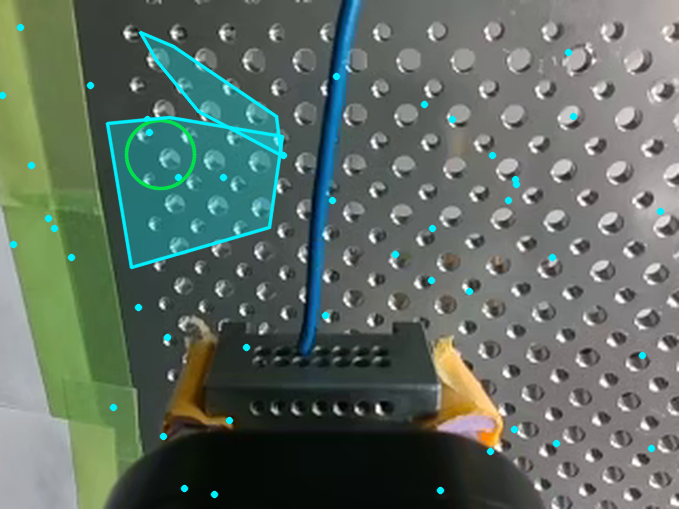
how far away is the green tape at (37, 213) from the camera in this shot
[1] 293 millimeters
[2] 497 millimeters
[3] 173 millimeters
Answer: 1
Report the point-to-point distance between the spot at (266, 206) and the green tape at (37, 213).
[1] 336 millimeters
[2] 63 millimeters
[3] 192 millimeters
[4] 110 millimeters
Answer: 4
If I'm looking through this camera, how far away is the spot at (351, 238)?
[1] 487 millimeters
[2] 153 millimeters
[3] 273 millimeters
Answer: 3
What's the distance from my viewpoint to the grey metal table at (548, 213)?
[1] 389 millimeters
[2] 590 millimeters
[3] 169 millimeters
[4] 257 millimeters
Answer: 4
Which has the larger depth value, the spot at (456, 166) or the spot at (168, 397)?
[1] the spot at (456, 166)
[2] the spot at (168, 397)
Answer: 2
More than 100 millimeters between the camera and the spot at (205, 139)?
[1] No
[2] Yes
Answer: 2
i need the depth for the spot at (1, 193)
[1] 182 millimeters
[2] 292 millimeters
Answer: 2
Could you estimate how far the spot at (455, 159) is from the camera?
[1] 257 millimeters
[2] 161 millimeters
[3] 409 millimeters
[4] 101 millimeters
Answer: 1
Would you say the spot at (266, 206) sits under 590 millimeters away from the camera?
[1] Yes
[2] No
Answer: 1
